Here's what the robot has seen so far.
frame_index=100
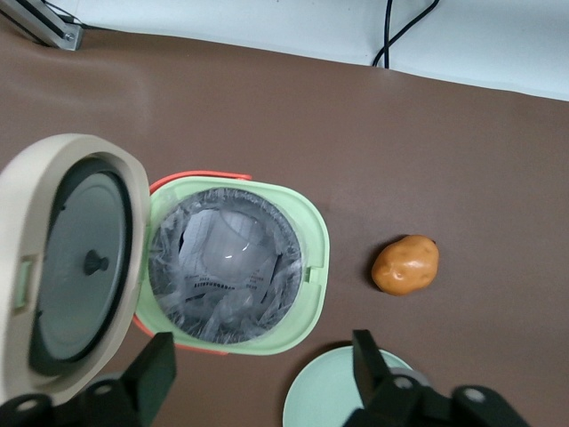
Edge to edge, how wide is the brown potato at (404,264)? 9.2 cm
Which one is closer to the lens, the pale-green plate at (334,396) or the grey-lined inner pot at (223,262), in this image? The grey-lined inner pot
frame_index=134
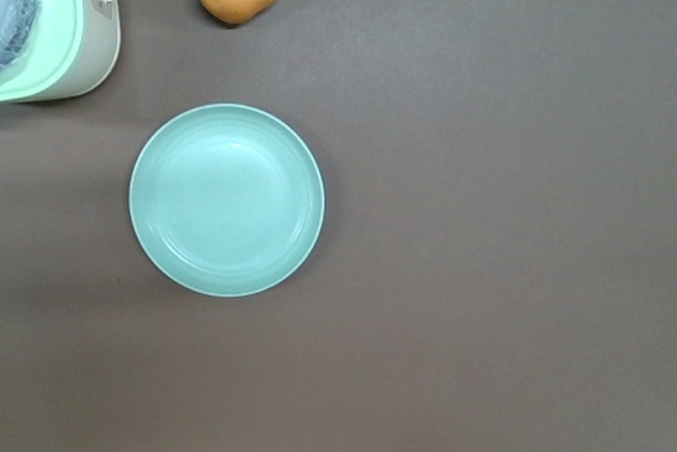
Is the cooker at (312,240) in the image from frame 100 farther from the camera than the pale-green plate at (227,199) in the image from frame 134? No
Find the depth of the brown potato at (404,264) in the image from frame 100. 42.7 cm
